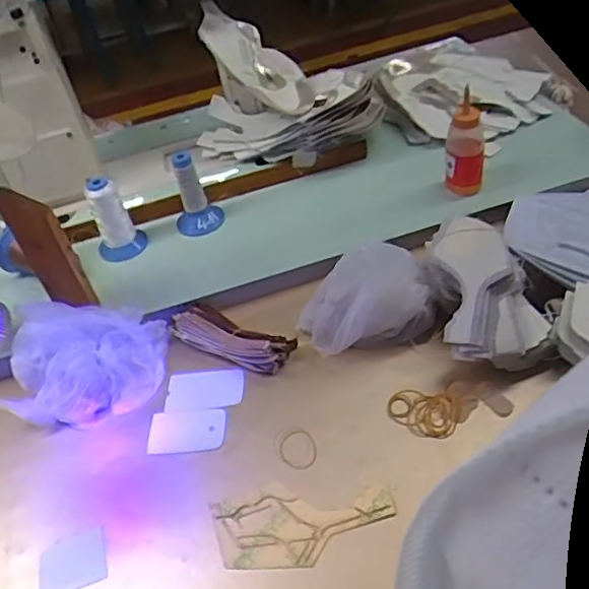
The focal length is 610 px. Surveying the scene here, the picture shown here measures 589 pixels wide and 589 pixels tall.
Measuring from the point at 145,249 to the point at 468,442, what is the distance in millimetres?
510

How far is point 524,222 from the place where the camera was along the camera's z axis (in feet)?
2.357

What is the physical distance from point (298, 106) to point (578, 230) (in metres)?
0.437

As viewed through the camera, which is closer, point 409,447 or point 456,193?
point 409,447

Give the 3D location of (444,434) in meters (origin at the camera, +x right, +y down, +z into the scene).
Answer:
(0.150, 0.139, 0.609)

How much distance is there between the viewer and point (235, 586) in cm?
53.4

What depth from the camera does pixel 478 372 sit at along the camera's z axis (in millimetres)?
645

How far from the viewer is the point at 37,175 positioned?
0.870 m

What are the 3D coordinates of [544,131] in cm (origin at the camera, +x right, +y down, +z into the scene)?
(36.7, -23.9, 89.4)

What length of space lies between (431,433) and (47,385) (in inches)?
16.59

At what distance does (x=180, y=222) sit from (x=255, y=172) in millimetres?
134

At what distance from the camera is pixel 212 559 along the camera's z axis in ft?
1.811

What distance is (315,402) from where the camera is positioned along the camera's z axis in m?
0.653

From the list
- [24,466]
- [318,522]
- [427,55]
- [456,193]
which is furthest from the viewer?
[427,55]

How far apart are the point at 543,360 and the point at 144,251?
0.537 metres

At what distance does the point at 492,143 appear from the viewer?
885 mm

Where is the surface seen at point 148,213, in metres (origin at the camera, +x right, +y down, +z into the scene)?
(-0.209, -0.116, 0.876)

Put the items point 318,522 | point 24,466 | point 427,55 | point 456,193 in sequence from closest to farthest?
point 318,522 → point 24,466 → point 456,193 → point 427,55

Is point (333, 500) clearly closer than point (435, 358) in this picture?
Yes

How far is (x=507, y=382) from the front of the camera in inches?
25.08

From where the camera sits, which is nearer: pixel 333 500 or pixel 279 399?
pixel 333 500

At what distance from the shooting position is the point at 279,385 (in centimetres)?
67.8

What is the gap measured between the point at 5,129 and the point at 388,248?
1.305 ft
